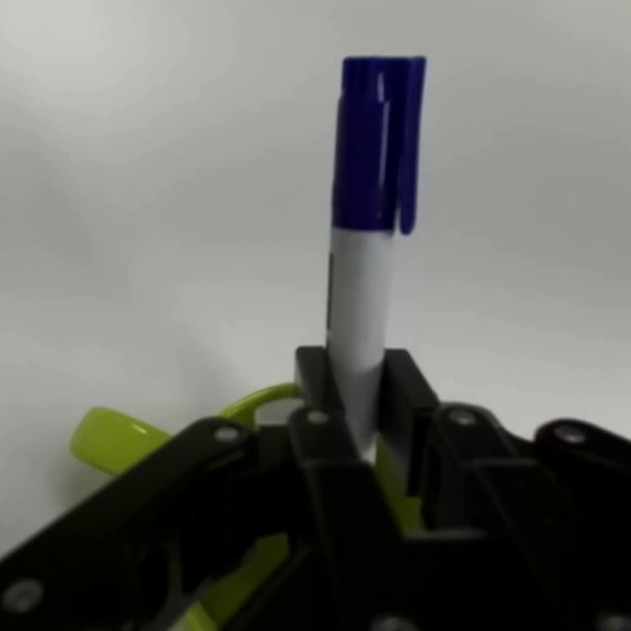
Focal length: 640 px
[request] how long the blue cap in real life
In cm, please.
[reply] 3.6
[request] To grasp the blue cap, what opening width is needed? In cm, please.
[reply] 1.8
